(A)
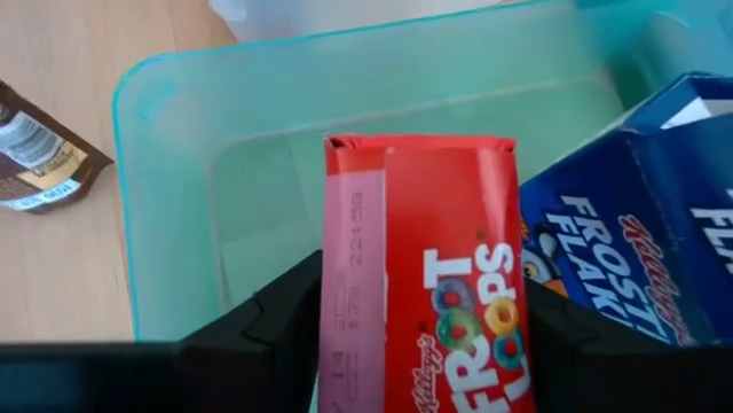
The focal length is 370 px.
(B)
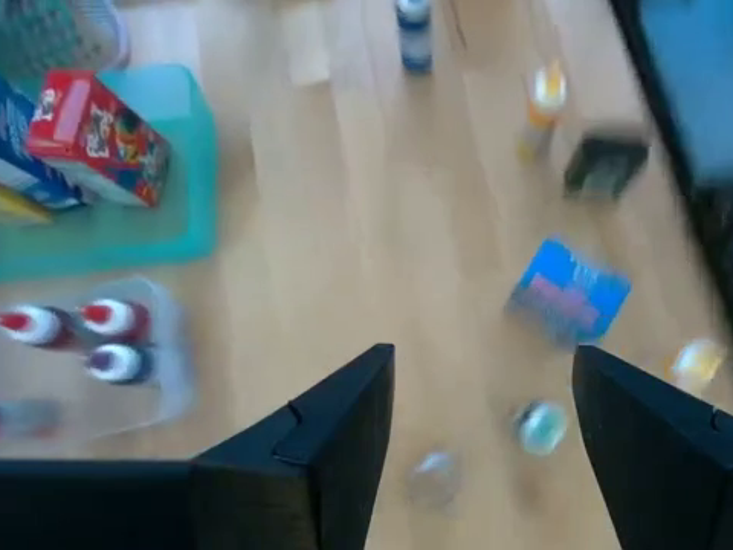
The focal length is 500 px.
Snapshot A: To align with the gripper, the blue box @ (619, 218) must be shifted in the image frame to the left.
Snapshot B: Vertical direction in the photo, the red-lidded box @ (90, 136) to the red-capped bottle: down.
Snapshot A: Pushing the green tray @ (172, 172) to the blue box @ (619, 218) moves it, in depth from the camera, closer
